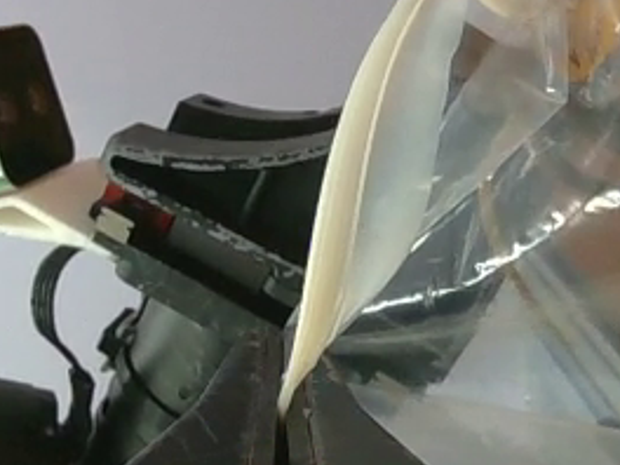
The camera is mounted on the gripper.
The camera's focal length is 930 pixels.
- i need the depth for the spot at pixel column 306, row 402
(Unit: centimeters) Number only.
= 10.7
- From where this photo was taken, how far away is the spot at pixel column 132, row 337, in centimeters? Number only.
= 26.5
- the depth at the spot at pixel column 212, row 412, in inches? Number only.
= 4.1
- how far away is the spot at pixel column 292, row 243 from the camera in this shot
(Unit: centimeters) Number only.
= 23.8
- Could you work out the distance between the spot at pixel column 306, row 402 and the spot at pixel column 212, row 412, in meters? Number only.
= 0.011
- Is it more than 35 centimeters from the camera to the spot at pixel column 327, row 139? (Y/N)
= N
